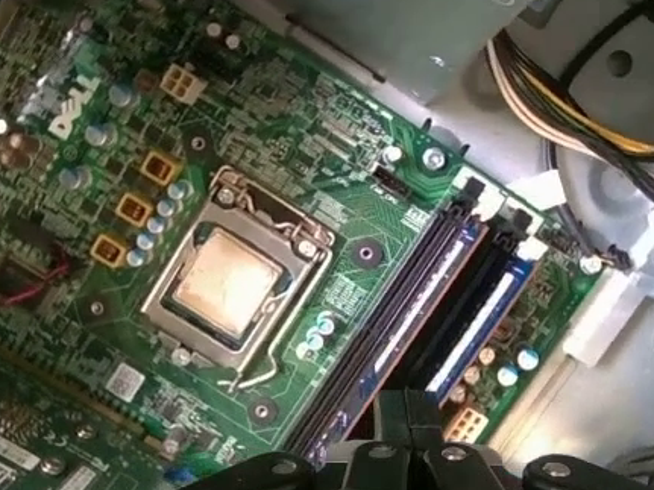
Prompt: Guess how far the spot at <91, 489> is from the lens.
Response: 19.4cm or so.

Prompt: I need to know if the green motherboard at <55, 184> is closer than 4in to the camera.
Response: No

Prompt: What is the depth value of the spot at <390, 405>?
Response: Close to 15.8cm.

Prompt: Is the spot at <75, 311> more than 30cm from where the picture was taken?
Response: No

